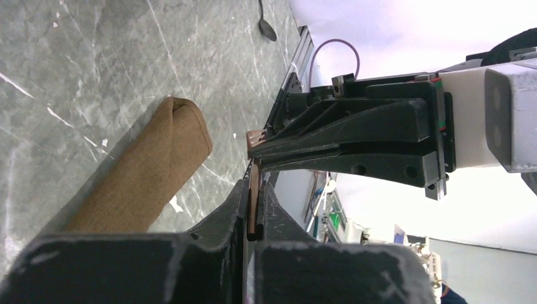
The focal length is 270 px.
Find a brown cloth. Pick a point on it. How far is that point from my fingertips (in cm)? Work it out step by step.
Where the fingertips would meet: at (256, 185), depth ≈ 14.9 cm
Brown cloth: at (170, 149), depth ≈ 34.3 cm
Forward = object depth - fingertip depth = 34.3 - 14.9 = 19.4 cm
Right of the fingertips ≈ -11.6 cm
Down from the fingertips ≈ -2.3 cm
Distance = sqrt(forward^2 + right^2 + down^2) = sqrt(19.4^2 + (-11.6)^2 + (-2.3)^2) = 22.7 cm
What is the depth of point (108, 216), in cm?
28.0
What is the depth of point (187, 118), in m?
0.364
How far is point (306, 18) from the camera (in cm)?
79.7
